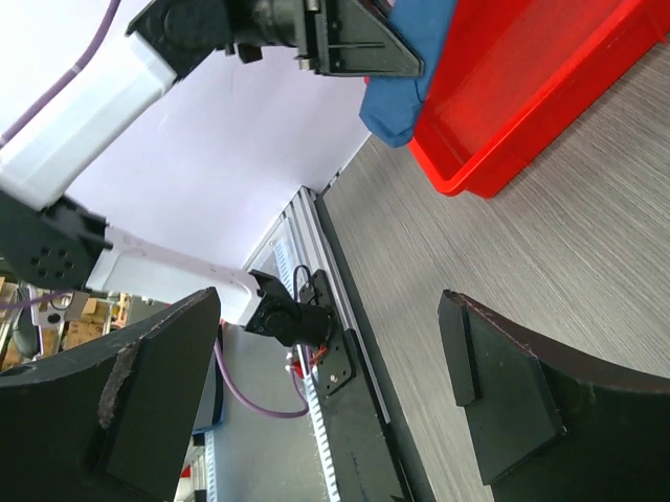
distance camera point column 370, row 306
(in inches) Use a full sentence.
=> The depth of point column 370, row 306 is 22.7 inches.
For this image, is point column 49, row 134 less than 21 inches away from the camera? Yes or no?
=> yes
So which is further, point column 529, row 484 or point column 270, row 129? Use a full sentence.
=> From the camera's viewpoint, the farther of point column 529, row 484 and point column 270, row 129 is point column 270, row 129.
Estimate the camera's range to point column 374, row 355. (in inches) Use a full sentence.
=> Measured from the camera, point column 374, row 355 is 21.6 inches away.
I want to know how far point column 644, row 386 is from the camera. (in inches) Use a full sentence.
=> The distance from the camera to point column 644, row 386 is 2.5 inches.
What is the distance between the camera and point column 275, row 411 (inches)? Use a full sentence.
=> The range from the camera to point column 275, row 411 is 25.6 inches.
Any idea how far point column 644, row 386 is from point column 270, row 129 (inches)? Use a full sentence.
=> A string stretched from point column 644, row 386 to point column 270, row 129 would measure 27.7 inches.
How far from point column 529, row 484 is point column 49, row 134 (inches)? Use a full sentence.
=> The straight-line distance between point column 49, row 134 and point column 529, row 484 is 16.3 inches.
